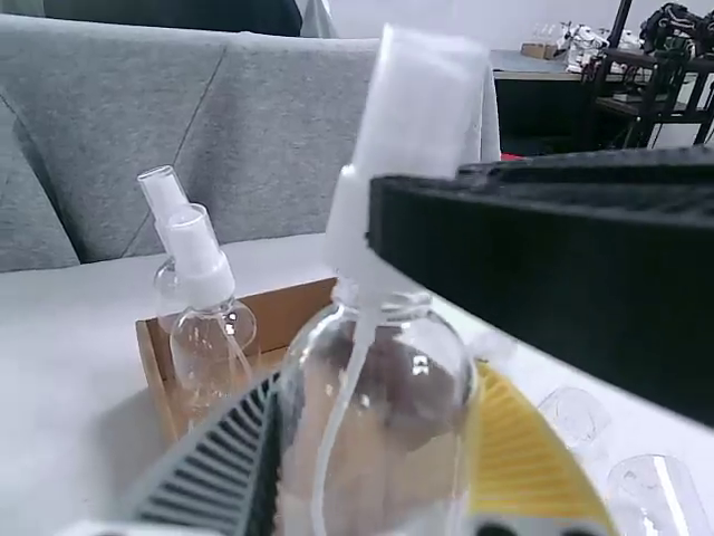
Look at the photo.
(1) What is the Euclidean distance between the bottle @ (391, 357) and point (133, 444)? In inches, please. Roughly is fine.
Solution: 11
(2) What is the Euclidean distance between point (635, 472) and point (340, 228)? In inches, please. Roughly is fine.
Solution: 11
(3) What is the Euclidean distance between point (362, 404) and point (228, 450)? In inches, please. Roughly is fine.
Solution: 1
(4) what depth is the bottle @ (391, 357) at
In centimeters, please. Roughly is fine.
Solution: 10
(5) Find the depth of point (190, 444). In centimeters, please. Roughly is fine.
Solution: 9
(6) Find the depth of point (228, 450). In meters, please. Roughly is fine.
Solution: 0.09
